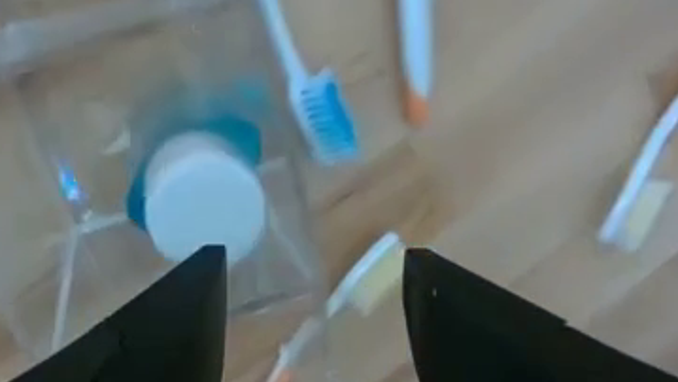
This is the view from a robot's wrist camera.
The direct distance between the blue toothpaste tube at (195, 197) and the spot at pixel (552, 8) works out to 0.151 metres.
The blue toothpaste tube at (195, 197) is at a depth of 0.161 metres.
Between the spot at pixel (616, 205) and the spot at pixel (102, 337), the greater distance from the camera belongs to the spot at pixel (616, 205).
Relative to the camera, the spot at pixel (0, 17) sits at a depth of 0.167 metres.
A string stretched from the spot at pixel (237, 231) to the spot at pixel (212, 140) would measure 0.032 metres.
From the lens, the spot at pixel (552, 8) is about 0.230 metres away.
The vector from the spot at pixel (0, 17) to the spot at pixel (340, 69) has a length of 0.109 metres.
